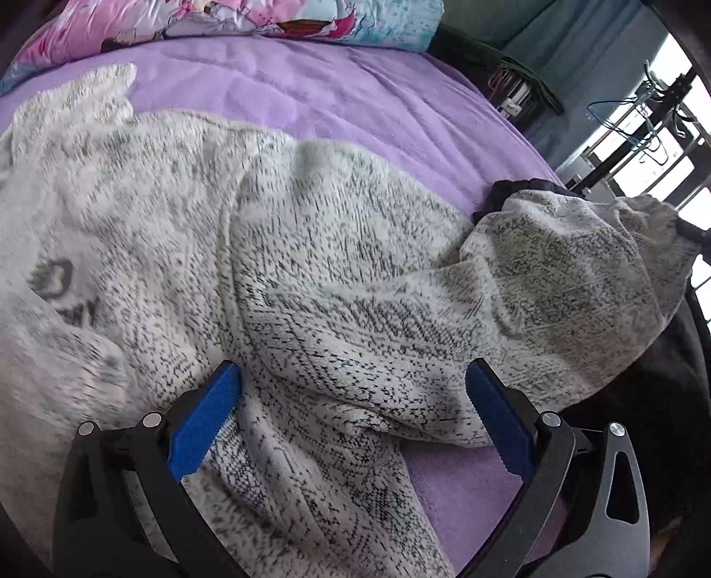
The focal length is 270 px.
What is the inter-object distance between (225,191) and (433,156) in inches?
9.00

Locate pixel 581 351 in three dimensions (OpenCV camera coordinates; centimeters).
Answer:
(15.9, 4.2, 13.8)

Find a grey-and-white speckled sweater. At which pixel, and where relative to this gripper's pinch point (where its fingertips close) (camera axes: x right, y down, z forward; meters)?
(276,249), offset (-0.034, -0.053, -0.010)

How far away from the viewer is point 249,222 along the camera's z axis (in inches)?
5.08

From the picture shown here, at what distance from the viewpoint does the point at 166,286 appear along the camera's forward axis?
0.10m

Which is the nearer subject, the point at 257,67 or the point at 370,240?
the point at 370,240

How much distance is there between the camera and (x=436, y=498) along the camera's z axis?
10.2 centimetres

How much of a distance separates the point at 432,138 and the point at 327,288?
0.906ft

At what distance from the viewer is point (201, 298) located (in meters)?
0.10

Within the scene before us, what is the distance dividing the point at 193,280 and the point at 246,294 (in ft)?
0.09

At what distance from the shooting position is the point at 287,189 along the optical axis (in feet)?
0.49

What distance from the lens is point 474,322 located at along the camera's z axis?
133 millimetres

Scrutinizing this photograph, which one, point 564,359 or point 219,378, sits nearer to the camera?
point 219,378

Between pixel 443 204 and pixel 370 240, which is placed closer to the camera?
pixel 370 240

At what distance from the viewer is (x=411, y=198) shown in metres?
0.19

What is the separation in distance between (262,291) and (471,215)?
213mm

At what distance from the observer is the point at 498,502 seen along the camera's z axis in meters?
0.11

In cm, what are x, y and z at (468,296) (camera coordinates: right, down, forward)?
(6.4, 0.3, 14.1)
